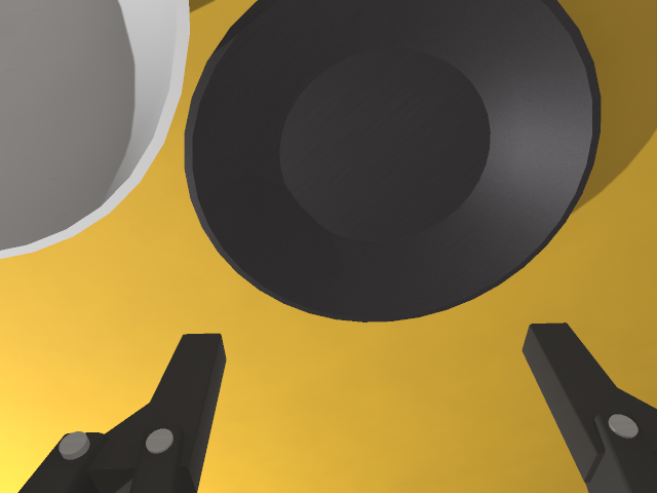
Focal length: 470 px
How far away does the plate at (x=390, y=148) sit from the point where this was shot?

It's roughly 0.200 metres from the lens.

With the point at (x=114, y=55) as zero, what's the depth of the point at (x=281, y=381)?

It's 0.142 metres deeper.

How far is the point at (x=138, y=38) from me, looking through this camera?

It's about 0.149 metres away.

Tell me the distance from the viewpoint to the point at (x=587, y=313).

The camera is 0.273 metres from the point at (x=587, y=313).

